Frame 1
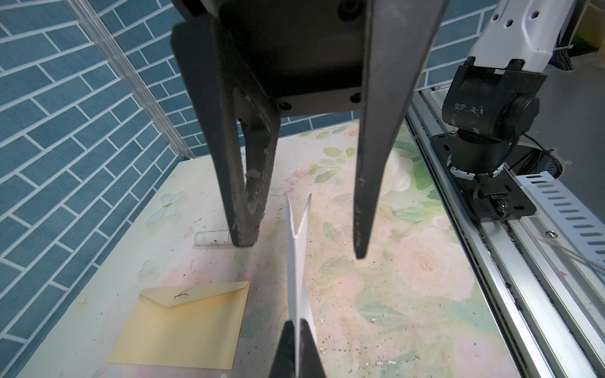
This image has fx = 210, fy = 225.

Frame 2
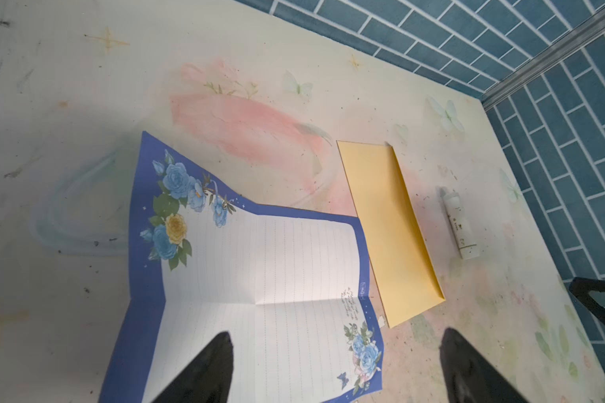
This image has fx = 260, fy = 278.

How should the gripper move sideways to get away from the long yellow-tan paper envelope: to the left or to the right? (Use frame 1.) right
